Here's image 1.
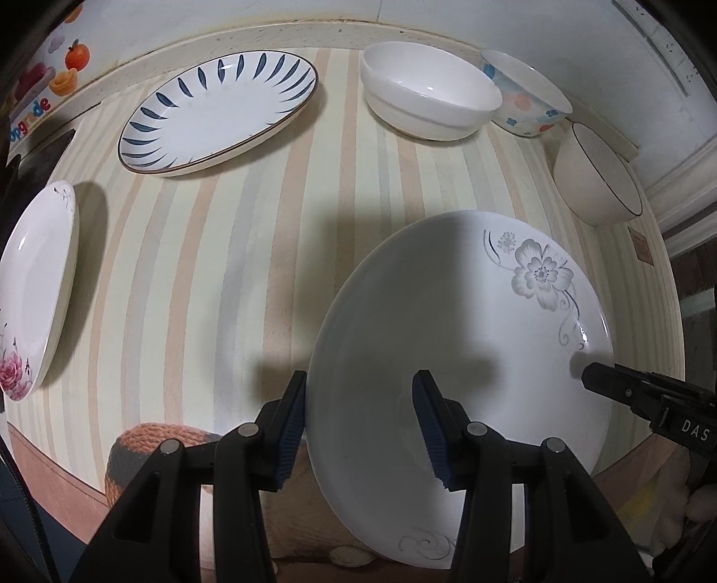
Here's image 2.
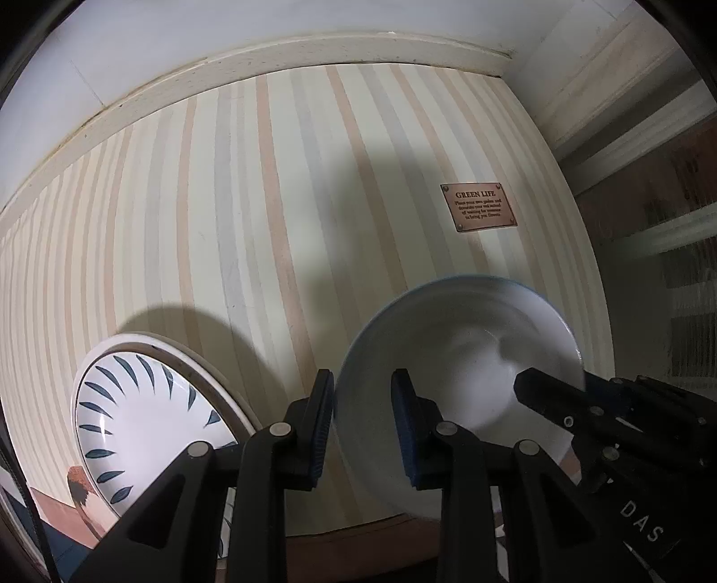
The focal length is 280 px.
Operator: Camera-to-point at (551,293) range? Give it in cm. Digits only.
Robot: 24.0
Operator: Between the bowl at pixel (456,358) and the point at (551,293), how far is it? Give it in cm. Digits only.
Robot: 18.3
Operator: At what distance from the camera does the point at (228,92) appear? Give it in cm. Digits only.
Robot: 22.2
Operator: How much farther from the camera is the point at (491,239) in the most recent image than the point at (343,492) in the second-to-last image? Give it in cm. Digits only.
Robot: 14.3
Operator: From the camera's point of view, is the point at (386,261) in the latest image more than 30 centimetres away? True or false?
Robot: False
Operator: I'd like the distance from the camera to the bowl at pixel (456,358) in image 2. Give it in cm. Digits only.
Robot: 14.2
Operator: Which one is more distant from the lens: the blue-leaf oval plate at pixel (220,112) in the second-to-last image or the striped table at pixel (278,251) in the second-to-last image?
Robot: blue-leaf oval plate
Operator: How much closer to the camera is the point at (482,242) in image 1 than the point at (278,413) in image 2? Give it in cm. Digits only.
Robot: 5.4
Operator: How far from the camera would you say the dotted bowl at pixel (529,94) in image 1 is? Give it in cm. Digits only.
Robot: 16.3
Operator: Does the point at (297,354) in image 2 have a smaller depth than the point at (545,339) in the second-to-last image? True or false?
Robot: False
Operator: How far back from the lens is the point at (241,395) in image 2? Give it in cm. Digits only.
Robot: 19.7
